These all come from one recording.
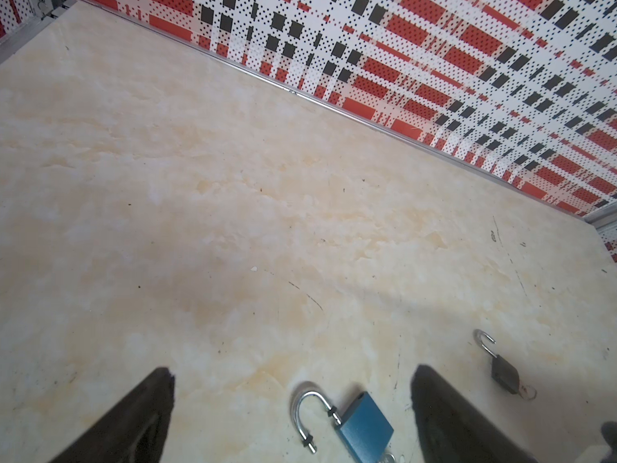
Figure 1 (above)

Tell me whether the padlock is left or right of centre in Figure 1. right
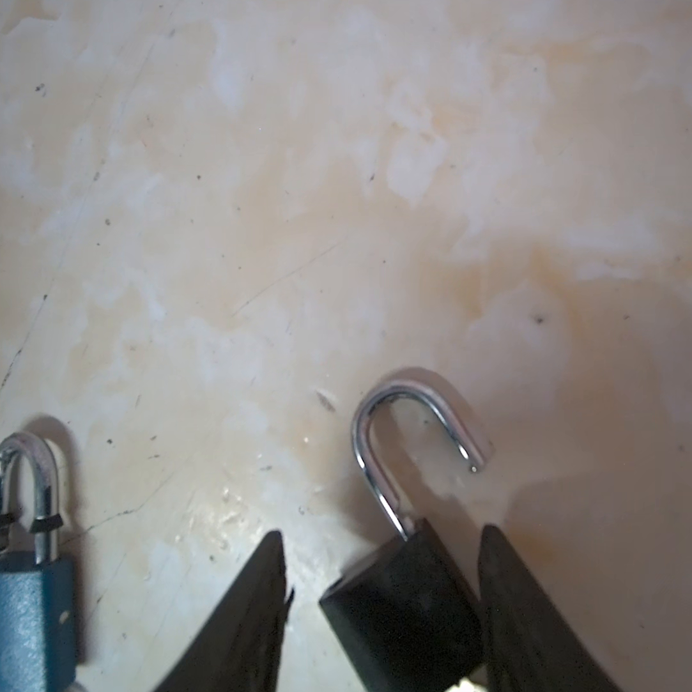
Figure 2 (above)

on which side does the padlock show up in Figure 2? left
